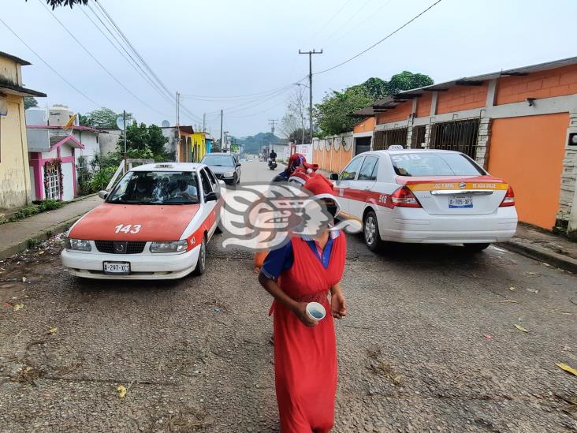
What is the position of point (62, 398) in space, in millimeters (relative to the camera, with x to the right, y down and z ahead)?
(-1546, 1247, 2725)

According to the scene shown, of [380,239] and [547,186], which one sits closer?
[380,239]

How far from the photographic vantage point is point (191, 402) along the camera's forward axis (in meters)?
2.71

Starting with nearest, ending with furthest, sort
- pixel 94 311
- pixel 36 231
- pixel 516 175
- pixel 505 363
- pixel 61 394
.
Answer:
pixel 61 394 → pixel 505 363 → pixel 94 311 → pixel 36 231 → pixel 516 175

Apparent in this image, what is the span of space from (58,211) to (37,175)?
2677 mm

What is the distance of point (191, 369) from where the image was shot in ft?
10.2

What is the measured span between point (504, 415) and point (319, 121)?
109 ft

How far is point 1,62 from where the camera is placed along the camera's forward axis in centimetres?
874

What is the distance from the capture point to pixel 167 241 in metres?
4.55

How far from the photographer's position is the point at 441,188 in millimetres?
5227

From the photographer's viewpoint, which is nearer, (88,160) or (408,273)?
(408,273)

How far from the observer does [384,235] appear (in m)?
5.82

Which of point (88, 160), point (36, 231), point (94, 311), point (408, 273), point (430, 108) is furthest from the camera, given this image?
point (88, 160)

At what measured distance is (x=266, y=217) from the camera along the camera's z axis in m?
5.66

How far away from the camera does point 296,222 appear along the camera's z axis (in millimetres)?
2344

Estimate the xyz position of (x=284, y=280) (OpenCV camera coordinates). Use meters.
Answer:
(-0.02, 0.35, 2.15)

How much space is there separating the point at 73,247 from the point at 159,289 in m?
1.08

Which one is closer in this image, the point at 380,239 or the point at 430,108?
the point at 380,239

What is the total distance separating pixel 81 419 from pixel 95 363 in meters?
0.69

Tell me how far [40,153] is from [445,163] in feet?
37.2

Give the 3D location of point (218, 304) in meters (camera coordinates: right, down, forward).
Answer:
(-0.77, 0.97, 4.38)

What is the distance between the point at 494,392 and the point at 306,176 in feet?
11.3

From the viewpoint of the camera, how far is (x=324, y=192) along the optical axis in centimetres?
219
